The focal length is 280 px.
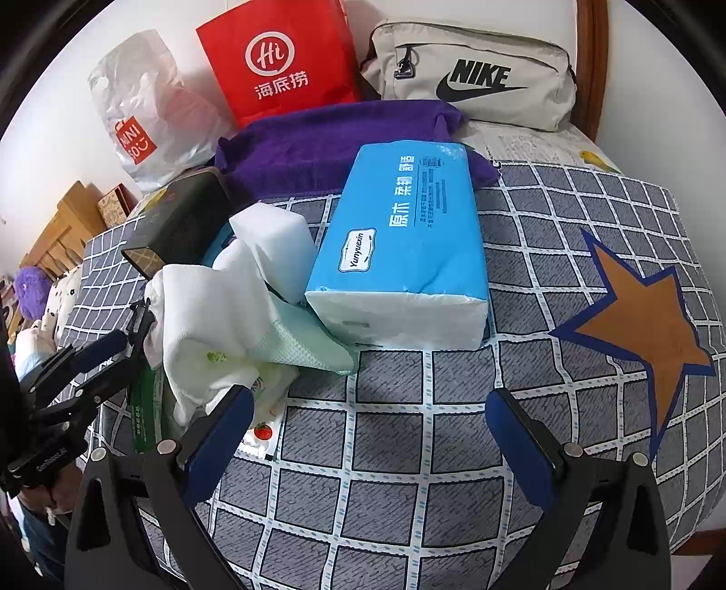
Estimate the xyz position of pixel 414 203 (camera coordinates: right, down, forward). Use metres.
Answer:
(0.026, -0.059, 0.147)

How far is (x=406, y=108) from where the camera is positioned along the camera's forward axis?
0.33 meters

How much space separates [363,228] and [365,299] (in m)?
0.04

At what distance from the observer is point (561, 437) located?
108 millimetres

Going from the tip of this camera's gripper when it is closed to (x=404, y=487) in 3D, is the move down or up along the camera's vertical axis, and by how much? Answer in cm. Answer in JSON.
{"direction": "down", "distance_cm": 5.4}

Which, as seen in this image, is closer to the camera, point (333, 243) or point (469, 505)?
point (469, 505)

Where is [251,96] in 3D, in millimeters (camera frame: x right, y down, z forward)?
(-204, -369, 349)

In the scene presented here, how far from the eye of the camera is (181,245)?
21.9 centimetres

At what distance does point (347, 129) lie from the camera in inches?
13.88

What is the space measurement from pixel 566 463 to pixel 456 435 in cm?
8.0

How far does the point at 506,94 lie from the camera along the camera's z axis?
0.28 metres

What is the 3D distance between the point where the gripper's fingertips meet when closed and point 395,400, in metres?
0.03

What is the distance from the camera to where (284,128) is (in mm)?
383

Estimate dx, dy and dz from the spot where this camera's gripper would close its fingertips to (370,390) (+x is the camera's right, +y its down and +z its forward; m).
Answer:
(0.000, 0.010, 0.025)

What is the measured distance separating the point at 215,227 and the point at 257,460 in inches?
9.34

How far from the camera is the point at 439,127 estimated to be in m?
0.27

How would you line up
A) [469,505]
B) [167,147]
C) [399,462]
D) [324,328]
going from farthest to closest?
[167,147] > [324,328] > [399,462] > [469,505]

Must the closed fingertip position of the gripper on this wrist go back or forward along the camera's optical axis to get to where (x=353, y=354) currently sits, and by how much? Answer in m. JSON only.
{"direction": "forward", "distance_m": 0.037}

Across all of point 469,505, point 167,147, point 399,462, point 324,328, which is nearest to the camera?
point 469,505

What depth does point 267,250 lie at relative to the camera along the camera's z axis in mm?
147

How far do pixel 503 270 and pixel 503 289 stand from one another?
0.02 metres

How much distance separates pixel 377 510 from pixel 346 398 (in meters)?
0.07

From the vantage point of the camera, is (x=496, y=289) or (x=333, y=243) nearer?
(x=333, y=243)

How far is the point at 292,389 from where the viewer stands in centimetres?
16.2

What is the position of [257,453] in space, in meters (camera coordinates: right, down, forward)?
(-0.068, 0.088, 0.144)

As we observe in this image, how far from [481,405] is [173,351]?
0.500ft

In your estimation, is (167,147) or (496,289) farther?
(167,147)
